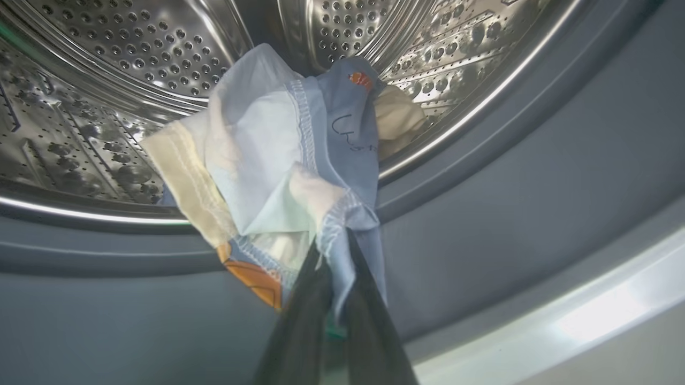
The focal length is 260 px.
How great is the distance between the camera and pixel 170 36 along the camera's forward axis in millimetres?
285

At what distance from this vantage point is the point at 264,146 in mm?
140

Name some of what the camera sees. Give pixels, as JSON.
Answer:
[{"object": "clothes", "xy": [257, 144]}]

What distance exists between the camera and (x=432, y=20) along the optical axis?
0.936 feet

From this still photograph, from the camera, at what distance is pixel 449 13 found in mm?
272

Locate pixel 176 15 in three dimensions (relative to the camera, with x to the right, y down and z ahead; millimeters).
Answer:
(-185, -212, 279)

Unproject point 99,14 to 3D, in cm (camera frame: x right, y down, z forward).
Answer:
(-25.5, -20.1, 25.4)

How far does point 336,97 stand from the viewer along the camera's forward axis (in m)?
0.156

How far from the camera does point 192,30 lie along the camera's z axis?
29.0 cm

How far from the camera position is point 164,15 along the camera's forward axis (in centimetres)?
27.6

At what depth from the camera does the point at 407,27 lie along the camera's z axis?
304 mm
